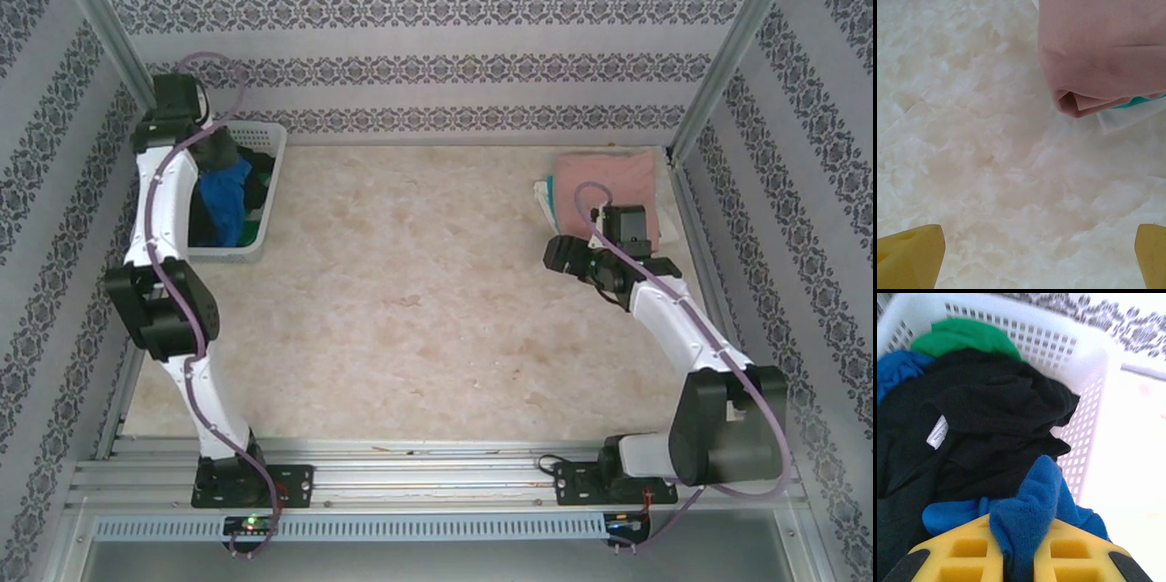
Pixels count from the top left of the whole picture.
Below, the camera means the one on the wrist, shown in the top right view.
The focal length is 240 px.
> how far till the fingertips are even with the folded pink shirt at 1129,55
approx. 7.7 cm
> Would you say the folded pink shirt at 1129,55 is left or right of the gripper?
right
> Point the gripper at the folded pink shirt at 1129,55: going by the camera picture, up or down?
up
